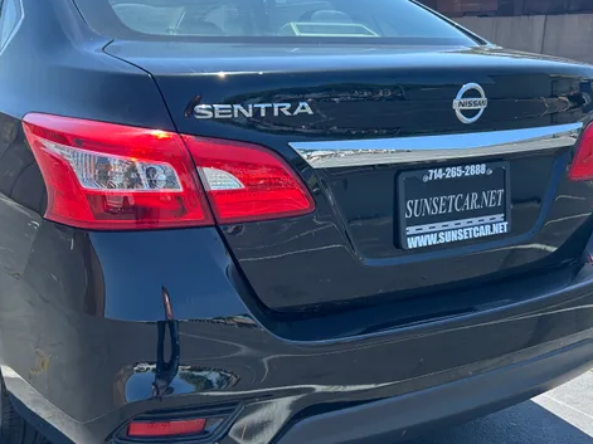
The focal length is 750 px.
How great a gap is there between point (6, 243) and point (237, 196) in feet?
2.52

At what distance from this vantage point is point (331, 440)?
73.3 inches

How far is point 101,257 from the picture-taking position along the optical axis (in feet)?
5.47

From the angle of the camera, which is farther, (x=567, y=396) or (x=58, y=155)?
(x=567, y=396)

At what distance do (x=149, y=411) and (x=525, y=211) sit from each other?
3.87 ft

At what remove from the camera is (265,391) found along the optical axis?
174 cm

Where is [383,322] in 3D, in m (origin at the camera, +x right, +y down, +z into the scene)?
(0.22, 0.25, 1.89)

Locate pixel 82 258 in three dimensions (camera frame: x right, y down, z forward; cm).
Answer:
(-49, 8, 169)

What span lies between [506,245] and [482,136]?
12.9 inches

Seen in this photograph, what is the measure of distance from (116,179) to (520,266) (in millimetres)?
1178

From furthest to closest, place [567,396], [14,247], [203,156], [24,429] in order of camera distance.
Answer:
[567,396]
[24,429]
[14,247]
[203,156]

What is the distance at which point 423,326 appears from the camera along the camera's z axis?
1919 mm

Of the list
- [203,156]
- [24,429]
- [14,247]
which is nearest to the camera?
[203,156]

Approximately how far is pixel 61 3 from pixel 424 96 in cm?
115

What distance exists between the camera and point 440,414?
2.02 metres

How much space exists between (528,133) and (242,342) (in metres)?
1.00

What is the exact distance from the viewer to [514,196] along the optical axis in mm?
2123

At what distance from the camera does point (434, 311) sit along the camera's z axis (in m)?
1.97

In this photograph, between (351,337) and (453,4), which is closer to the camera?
(351,337)

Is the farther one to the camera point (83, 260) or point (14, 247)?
point (14, 247)

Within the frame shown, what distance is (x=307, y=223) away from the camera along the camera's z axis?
179cm

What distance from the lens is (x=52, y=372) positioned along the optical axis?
72.8 inches

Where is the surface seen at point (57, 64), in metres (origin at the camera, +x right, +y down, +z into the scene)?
(-0.65, -0.43, 1.99)
